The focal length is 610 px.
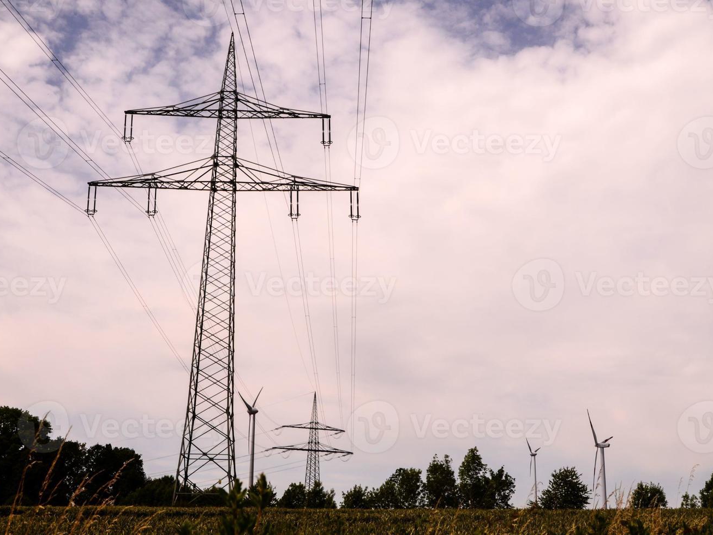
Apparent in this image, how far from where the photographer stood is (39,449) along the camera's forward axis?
3087 inches

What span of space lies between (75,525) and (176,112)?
3090 centimetres

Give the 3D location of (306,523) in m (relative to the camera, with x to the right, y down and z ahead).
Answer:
(-0.85, 4.32, 10.28)

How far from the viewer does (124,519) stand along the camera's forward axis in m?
23.1

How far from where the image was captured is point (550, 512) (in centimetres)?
2745

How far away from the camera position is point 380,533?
1217 cm

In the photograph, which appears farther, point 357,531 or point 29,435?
point 29,435

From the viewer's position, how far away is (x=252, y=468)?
38.2 metres

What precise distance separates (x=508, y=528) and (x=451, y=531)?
3.17ft

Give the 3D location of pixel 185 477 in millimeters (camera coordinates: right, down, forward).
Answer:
(-9005, 11084, 32170)

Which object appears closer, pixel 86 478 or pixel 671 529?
pixel 86 478

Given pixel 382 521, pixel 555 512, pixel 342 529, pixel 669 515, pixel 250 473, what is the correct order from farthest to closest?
pixel 250 473 → pixel 555 512 → pixel 382 521 → pixel 669 515 → pixel 342 529

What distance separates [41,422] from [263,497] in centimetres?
474

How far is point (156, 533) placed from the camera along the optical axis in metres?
16.8

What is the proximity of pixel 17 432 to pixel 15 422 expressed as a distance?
1641mm

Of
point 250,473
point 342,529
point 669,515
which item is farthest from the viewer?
point 250,473

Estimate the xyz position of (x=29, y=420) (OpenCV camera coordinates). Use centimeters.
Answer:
(-4136, 1935, 7742)

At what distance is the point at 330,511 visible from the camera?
83.3 feet

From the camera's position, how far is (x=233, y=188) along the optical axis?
35.1 meters

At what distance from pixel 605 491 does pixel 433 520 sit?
94.4 feet

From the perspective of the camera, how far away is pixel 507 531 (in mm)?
9296

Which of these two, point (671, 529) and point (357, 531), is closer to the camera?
point (357, 531)

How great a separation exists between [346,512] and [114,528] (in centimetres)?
1358
